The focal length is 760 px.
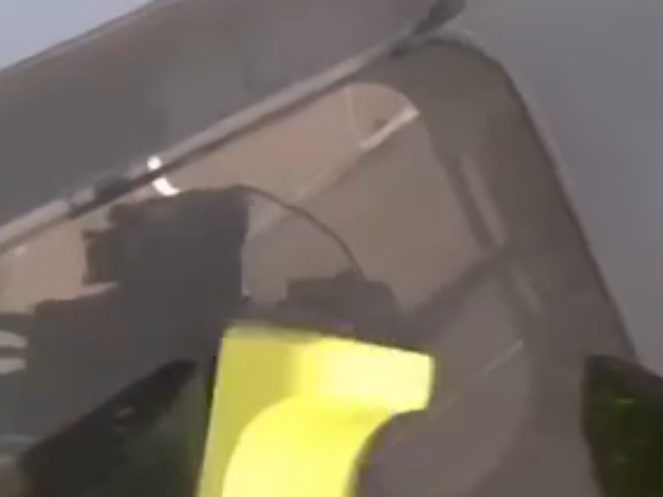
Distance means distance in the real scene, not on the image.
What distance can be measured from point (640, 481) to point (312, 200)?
0.321 feet

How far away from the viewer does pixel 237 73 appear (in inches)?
6.41

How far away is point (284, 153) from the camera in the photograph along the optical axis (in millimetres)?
167

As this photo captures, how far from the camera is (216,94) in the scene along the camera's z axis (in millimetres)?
162

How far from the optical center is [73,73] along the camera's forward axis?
6.09 inches

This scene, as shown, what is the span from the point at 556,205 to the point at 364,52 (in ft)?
0.194

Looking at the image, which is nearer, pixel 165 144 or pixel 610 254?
pixel 165 144

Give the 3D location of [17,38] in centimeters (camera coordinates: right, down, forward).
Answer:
(-6.3, -4.2, 15.2)

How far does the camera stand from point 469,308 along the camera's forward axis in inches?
7.06

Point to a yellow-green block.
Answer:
(298, 488)

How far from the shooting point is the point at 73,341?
157mm

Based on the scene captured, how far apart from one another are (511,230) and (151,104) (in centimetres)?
8.8

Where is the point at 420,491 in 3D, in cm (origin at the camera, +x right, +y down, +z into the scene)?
(2.1, 5.7, 17.8)

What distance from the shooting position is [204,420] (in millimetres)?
102

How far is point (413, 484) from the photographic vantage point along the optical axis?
178 mm

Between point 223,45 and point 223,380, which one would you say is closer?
point 223,380

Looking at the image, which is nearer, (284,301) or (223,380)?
(223,380)

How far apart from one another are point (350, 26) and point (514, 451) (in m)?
0.107
